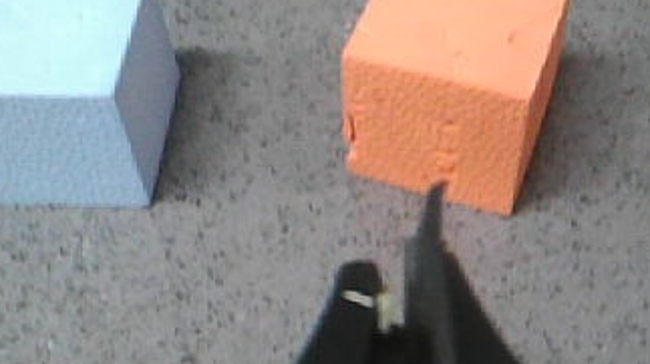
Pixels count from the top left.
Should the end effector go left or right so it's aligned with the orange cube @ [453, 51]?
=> Right
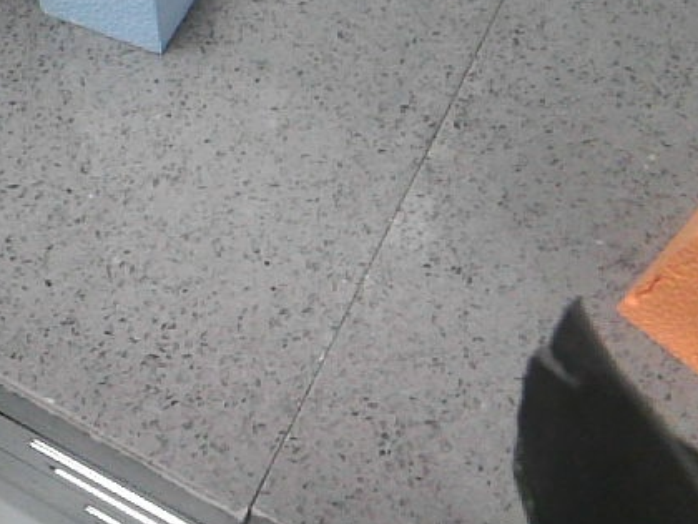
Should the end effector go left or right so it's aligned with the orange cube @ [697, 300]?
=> Right
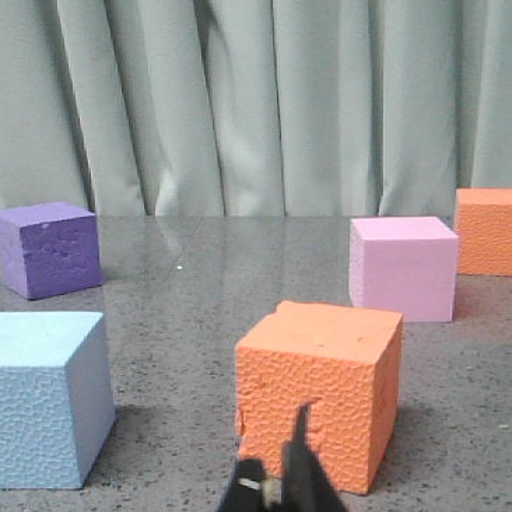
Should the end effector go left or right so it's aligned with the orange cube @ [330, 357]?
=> Right
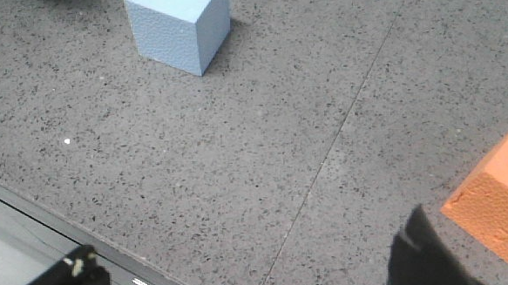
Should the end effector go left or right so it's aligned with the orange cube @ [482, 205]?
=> Right
